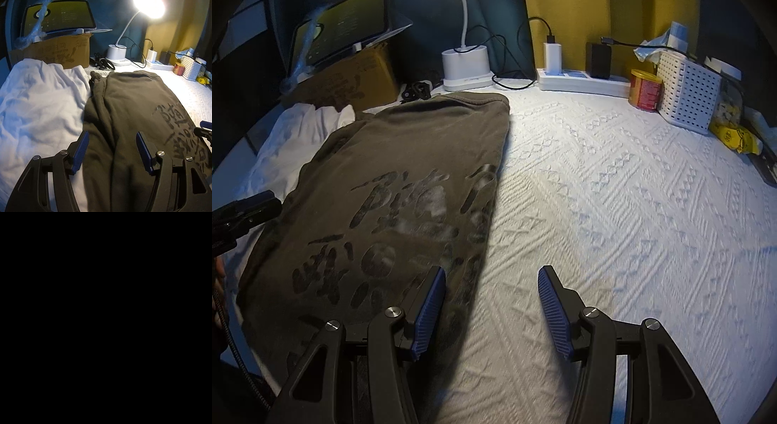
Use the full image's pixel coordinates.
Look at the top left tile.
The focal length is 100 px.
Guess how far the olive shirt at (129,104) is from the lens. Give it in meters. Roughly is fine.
0.20
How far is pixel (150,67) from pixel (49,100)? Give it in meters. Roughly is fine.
0.43
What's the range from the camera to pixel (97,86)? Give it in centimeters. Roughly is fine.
20
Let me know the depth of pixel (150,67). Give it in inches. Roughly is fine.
16
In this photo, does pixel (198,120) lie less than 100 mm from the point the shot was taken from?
no
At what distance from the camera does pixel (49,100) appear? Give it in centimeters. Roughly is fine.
18
